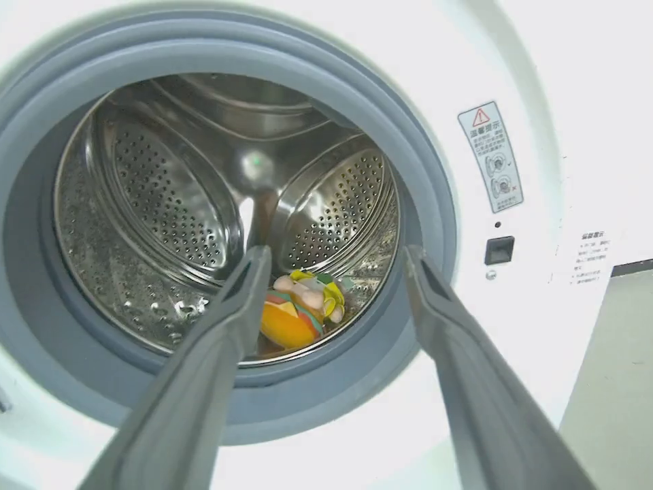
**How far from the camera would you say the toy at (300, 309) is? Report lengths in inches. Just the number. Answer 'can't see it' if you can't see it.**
20.3

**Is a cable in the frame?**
No

